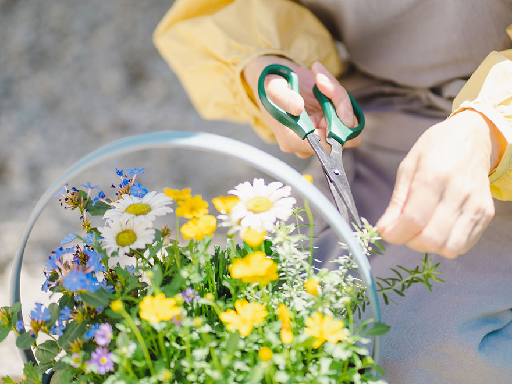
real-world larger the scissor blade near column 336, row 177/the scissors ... the scissors
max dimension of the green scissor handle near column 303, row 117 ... 9.8 centimetres
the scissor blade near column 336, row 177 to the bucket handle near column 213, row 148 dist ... 14.5 centimetres
